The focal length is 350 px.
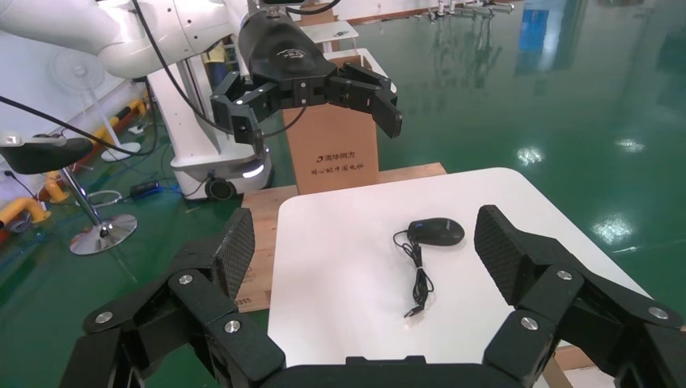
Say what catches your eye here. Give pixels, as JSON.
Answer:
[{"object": "black mouse", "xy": [434, 232]}, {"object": "tall carton", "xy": [336, 149]}]

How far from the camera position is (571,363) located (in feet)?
1.455

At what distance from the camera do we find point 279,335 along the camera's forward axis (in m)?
0.574
